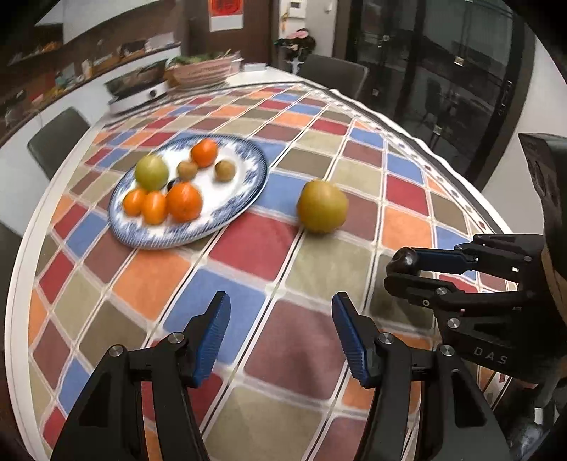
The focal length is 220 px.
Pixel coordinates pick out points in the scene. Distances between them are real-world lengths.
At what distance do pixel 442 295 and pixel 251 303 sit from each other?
0.139 metres

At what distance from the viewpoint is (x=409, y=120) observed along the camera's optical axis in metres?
1.116

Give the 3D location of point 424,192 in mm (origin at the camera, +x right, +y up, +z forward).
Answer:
(213, 72, 269)

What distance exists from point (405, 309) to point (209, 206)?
0.222 m

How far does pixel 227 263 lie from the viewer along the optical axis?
0.624ft

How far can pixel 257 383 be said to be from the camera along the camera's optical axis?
131mm

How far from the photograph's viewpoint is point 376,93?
4.353 ft

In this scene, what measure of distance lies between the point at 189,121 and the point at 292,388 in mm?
495

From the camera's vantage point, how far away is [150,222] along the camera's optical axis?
199 millimetres

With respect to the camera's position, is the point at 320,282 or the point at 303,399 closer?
the point at 303,399

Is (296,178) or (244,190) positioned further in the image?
(296,178)

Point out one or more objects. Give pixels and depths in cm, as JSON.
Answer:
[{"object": "green apple", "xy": [151, 173], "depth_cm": 22.2}, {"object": "electric cooker", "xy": [138, 90], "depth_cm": 48.9}, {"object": "large yellow-green pear", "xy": [321, 206], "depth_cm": 18.4}, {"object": "dark plum", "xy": [404, 258], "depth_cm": 14.3}, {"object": "blue-rimmed white plate", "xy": [245, 199], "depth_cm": 22.1}]

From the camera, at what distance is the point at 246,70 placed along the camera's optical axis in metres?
0.799

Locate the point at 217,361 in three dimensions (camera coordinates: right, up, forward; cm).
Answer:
(-4.7, -8.9, 13.9)

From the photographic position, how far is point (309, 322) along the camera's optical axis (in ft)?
0.526

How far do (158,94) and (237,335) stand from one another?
0.796m

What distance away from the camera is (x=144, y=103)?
1.744ft
